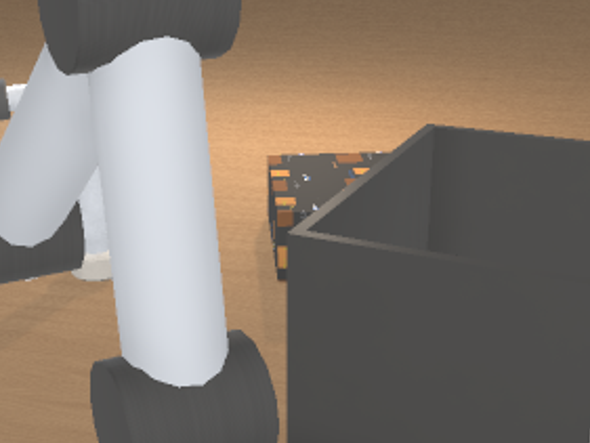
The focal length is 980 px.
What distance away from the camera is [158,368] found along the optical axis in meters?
0.56

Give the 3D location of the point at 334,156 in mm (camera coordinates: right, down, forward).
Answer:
(57, -96, 1447)

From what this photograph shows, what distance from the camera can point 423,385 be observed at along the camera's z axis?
80.9 centimetres

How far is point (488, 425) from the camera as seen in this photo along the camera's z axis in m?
0.80

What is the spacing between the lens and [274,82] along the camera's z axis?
233.5 cm

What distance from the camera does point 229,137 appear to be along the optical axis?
1894 mm

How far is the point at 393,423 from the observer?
0.83 m

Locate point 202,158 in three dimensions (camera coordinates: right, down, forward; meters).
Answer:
(-0.052, -0.036, 0.552)

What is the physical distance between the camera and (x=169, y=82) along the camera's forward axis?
528 mm

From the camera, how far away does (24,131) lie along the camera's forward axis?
61.2 centimetres

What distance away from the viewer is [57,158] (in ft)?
2.02

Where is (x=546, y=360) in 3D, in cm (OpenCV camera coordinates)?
(19.0, 10.5, 75.6)
